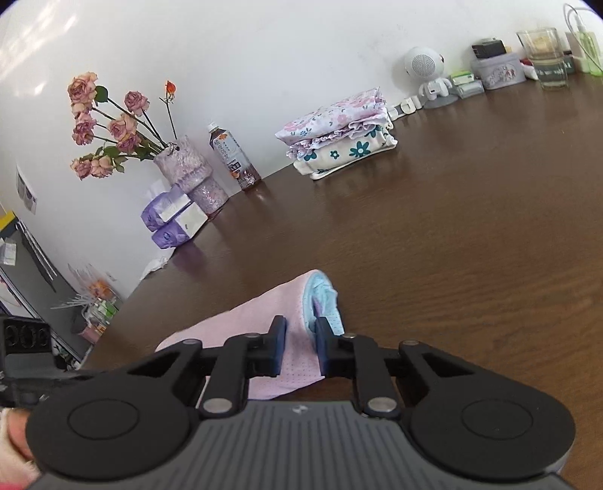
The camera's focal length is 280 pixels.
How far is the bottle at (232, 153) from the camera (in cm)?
74.3
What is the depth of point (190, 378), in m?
0.075
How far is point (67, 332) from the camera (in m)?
1.850
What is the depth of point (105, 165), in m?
0.621
